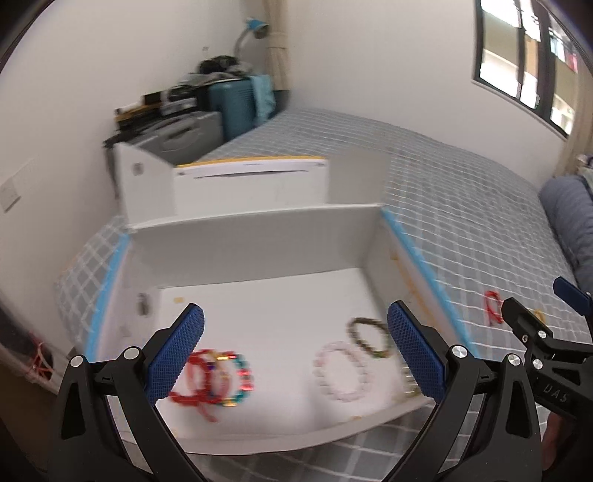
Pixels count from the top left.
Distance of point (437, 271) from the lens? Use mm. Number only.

360

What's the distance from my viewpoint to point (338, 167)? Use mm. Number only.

439

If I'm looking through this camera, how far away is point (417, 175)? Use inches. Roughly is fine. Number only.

27

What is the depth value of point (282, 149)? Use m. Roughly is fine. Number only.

0.77

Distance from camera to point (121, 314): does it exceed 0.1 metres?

yes

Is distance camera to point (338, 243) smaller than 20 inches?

yes

